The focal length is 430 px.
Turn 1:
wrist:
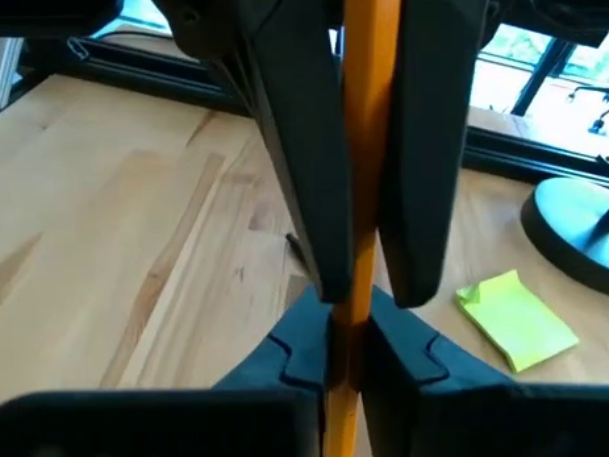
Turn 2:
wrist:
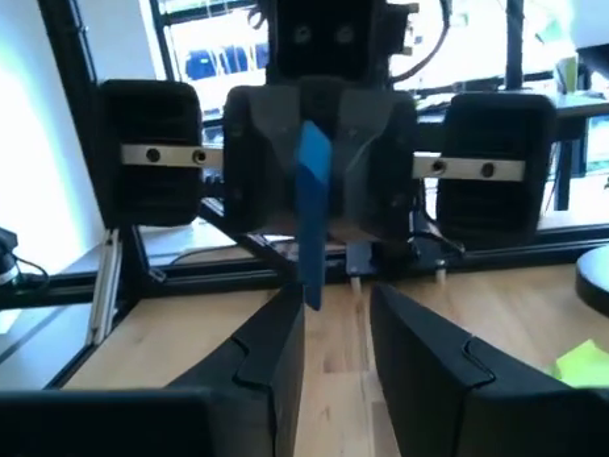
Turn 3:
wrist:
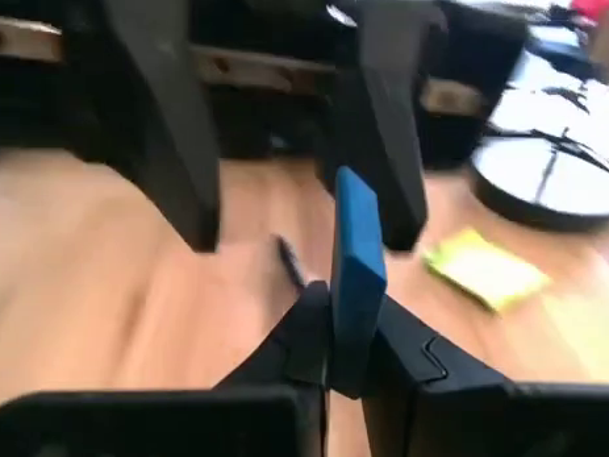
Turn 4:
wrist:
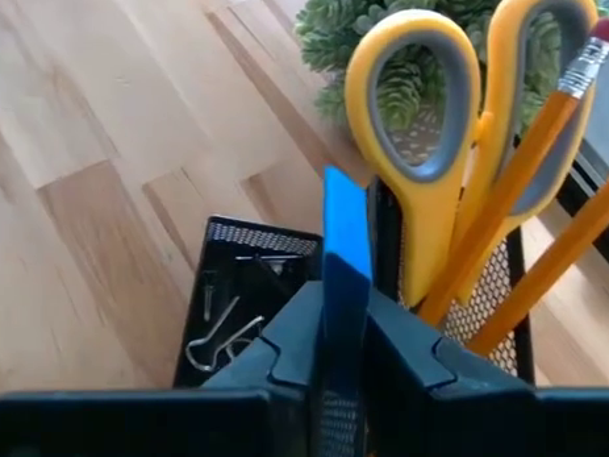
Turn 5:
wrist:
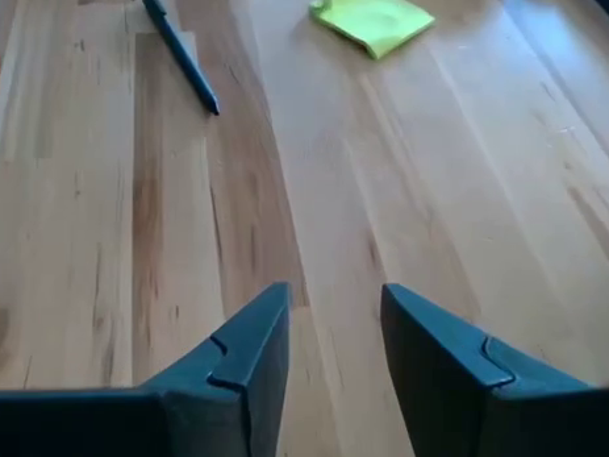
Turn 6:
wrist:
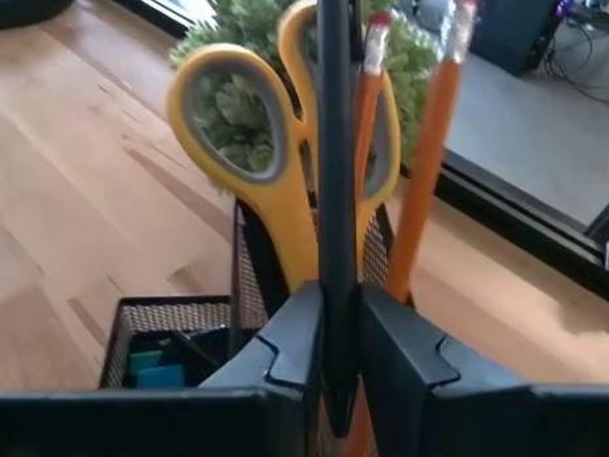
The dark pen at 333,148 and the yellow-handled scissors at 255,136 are 4 in apart.
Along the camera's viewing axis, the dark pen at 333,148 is 4 in out.
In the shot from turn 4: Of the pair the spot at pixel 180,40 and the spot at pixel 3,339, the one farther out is the spot at pixel 180,40.
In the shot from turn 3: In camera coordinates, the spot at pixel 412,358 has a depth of 3 in.
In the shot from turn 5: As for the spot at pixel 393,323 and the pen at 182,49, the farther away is the pen at 182,49.
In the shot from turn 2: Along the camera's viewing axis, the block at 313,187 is 5 in out.
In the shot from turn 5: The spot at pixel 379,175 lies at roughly 10 in from the camera.
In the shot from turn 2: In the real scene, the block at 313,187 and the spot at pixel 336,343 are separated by 14 in, point to point.
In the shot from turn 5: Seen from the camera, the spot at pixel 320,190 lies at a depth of 10 in.
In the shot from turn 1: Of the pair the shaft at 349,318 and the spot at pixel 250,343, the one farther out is the spot at pixel 250,343.
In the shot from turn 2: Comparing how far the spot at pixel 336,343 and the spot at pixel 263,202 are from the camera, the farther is the spot at pixel 336,343.
